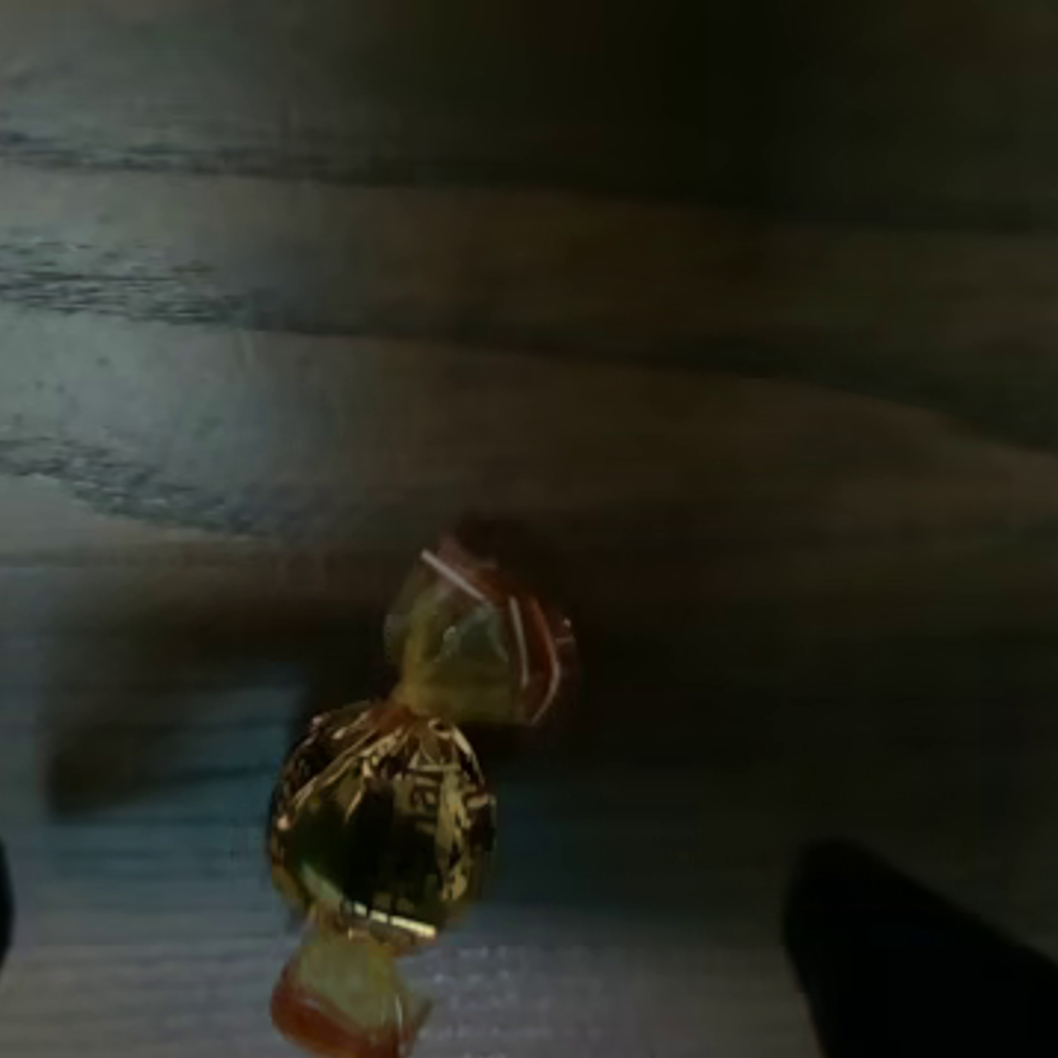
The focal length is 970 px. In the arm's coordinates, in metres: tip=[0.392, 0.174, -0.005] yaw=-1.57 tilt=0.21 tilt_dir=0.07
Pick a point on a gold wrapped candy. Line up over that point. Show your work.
Gold wrapped candy: at (391, 805)
Where the gripper would land: (411, 838)
Gap right in the picture: about -0.002 m
Gap up in the picture: about 0.007 m
Picture right, in the arm's axes = (cos(yaw), sin(yaw)) = (cos(-1.57), sin(-1.57)) = (0.001, -1.000)
Picture up, in the arm's axes = (-sin(yaw), cos(yaw)) = (1.000, 0.001)
Move = gap right * picture right + gap up * picture up = -0.002 * (0.001, -1.000) + 0.007 * (1.000, 0.001) = (0.007, 0.002) m
New position = tip + move = (0.392, 0.174) + (0.007, 0.002) = (0.399, 0.176) m
Length of the move = sqrt(0.007^2 + 0.002^2) = 0.007 m
Lined up before the move (within 0.02 m)? 0.007 < 0.02, so yes
